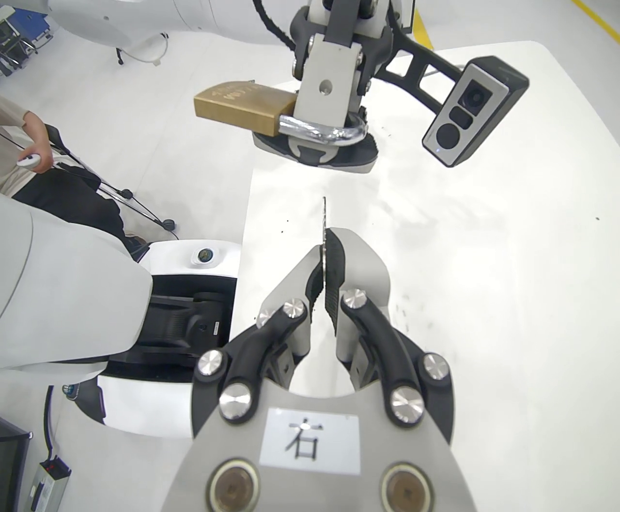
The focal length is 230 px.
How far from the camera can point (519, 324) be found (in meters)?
0.24

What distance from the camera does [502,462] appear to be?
0.647 ft

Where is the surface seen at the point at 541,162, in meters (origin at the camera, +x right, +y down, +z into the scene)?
(0.334, -0.122, 0.307)

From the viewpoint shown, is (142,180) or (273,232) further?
(142,180)

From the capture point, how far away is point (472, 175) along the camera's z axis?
1.064 feet

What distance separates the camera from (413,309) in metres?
0.27

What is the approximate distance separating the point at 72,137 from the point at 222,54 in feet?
5.45

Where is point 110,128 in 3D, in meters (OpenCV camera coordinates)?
(-1.783, -1.068, 1.952)

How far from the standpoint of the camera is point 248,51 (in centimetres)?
203.8

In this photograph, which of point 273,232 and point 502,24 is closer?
point 273,232

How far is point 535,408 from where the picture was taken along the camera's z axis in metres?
0.21

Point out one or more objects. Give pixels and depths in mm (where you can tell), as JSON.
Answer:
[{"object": "shackle", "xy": [334, 131], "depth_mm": 92}, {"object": "key", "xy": [324, 218]}, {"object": "padlock", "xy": [239, 108]}]

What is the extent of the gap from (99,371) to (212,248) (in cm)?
49.5

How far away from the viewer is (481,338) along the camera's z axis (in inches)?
9.62

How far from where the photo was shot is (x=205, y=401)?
6.6cm

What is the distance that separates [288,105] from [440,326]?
0.27 meters

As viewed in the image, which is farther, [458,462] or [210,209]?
[210,209]

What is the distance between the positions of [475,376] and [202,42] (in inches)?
130.44
